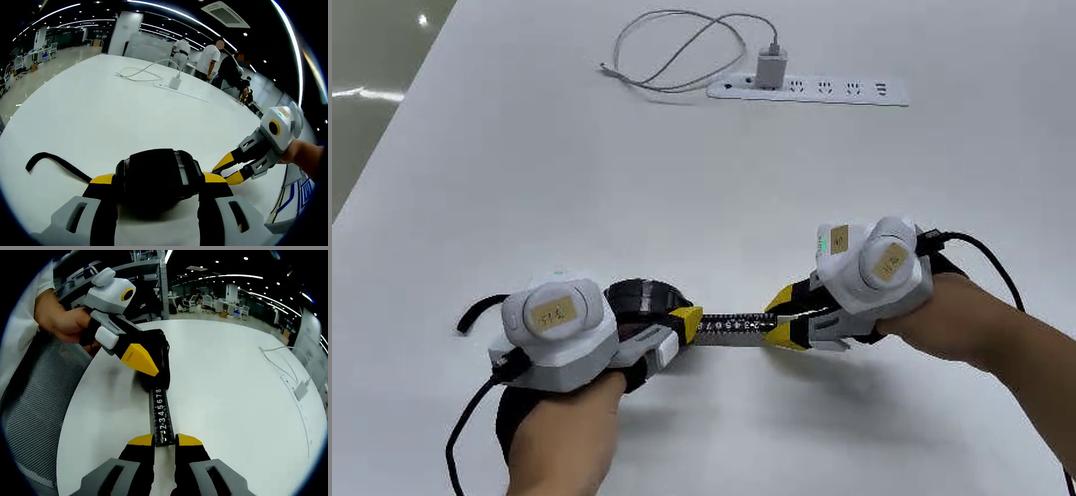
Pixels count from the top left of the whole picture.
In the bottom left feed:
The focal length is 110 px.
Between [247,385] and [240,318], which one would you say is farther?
[240,318]

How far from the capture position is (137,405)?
0.537ft

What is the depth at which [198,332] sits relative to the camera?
1.101 feet

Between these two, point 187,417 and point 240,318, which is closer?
point 187,417

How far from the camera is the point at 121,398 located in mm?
171

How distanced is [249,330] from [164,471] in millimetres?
703

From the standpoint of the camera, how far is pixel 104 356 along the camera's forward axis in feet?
0.897

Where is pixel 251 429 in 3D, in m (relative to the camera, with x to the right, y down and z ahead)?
(0.138, 0.078, 0.119)

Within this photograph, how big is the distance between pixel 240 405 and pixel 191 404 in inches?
3.59

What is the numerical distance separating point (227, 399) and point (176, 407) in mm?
90

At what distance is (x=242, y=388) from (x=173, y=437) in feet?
0.534

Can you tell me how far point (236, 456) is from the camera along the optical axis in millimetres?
97

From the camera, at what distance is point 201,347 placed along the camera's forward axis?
26.7 centimetres

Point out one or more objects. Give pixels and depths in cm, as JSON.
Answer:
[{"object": "case", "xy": [156, 359], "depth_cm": 15.1}]

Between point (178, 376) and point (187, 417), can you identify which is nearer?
point (187, 417)

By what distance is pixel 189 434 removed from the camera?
0.426 ft

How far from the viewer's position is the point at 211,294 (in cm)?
346.1

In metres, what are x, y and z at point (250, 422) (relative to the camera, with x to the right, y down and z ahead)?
(0.140, 0.069, 0.127)
